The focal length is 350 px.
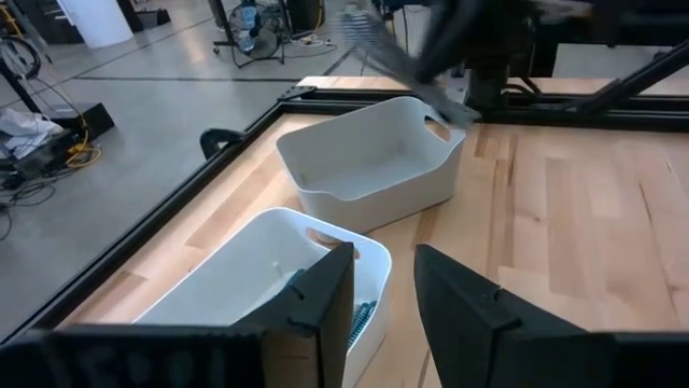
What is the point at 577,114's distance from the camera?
48.8 cm

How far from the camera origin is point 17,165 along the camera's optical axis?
245.3 cm

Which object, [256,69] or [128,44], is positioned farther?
[128,44]

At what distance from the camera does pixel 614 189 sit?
393 mm

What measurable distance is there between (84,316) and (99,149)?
300.2 centimetres

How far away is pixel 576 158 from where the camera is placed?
17.51 inches

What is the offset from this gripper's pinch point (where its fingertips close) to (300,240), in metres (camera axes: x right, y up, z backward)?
(-0.054, -0.022, -0.223)

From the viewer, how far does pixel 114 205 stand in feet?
6.994

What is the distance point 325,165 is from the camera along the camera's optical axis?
1.576 feet

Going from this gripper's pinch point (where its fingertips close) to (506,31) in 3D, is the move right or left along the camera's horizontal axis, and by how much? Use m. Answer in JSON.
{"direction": "right", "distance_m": 0.108}

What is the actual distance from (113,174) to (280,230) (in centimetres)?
263.6

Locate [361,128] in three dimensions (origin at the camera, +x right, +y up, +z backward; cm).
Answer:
(1.9, 9.4, -47.8)

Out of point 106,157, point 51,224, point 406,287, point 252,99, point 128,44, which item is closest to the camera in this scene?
point 406,287

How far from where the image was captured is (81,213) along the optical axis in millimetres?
2115

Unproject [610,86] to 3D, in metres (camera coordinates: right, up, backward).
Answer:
(0.353, 0.149, -0.462)

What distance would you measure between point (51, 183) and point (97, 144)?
50.3cm

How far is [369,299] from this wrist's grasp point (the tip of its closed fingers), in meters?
0.216

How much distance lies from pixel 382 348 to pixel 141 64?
511.5 cm

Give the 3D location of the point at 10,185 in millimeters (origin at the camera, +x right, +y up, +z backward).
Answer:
(-2409, 85, -2466)

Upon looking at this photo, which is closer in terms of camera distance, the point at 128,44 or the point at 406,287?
the point at 406,287

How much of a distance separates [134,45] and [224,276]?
19.296 feet

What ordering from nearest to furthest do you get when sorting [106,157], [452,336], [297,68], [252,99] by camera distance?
[452,336] → [106,157] → [252,99] → [297,68]

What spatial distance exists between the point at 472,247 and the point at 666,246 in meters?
0.175

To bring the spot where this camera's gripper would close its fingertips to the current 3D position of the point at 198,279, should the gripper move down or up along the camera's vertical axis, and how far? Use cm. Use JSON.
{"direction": "down", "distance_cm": 4.7}

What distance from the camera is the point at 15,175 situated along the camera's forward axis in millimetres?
2493

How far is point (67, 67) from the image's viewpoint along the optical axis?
14.554 feet

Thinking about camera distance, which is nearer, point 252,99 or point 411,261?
point 411,261
